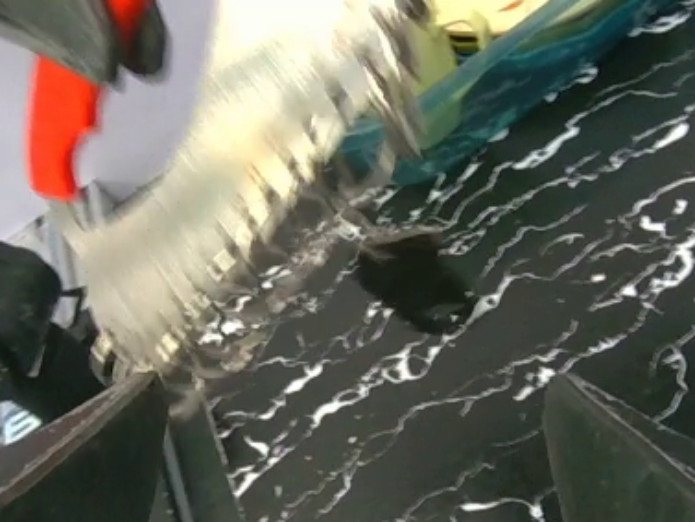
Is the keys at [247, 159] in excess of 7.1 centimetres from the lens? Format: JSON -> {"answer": true}
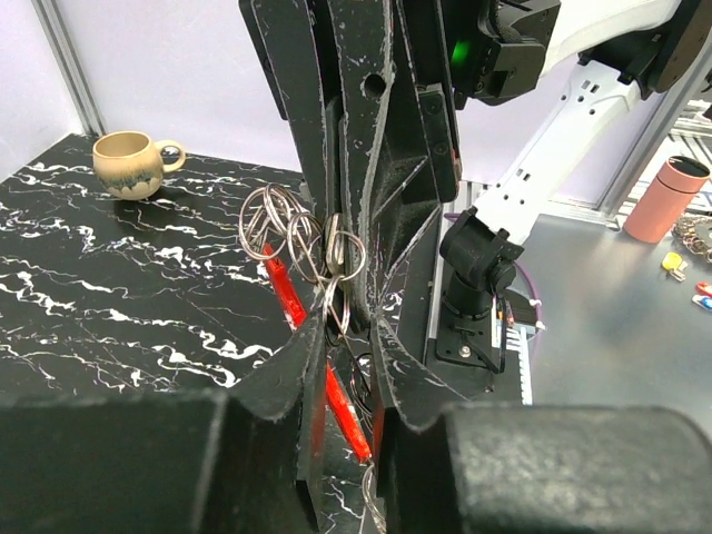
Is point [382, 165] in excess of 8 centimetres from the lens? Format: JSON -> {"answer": true}
